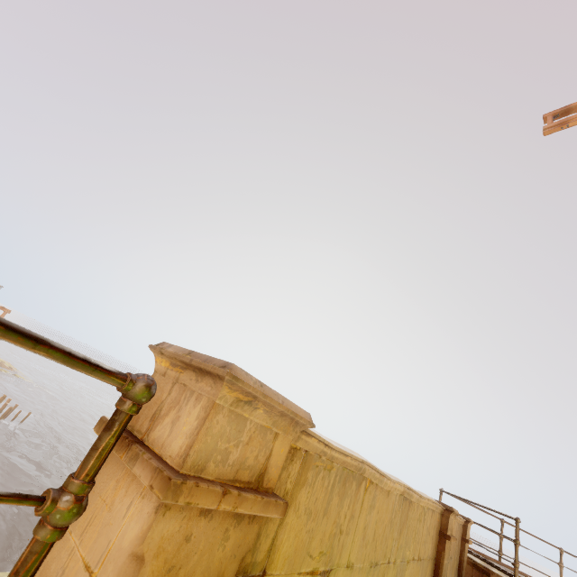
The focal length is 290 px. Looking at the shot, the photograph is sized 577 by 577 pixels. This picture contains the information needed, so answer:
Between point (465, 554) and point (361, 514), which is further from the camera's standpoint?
point (465, 554)

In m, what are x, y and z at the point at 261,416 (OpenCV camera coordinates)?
(-0.11, 0.51, 1.15)

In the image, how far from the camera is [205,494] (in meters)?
0.90

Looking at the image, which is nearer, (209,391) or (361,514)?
(209,391)

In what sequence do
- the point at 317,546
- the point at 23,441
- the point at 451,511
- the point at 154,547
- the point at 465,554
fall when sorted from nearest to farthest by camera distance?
the point at 154,547, the point at 317,546, the point at 451,511, the point at 465,554, the point at 23,441

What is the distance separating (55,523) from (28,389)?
2357 inches

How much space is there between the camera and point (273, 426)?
3.97 ft

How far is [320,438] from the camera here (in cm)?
161

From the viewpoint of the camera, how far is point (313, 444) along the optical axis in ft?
5.25

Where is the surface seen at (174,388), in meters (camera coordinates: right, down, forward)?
(-0.45, 0.39, 1.14)

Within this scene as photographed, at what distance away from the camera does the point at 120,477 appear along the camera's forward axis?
1.01 meters

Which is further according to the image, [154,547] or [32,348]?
[154,547]

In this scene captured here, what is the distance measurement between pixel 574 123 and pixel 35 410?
171 feet

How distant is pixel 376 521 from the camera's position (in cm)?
238

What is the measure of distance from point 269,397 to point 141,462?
18.0 inches

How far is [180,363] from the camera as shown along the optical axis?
3.77ft

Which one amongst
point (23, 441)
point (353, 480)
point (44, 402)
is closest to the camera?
point (353, 480)

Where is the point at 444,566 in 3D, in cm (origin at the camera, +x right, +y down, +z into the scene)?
(225, 400, 415)

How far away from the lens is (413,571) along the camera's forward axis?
3.26m

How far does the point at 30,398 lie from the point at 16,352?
50770 millimetres

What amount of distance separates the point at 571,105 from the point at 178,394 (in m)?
13.9

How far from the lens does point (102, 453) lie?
89 cm

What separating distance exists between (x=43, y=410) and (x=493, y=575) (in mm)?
48743
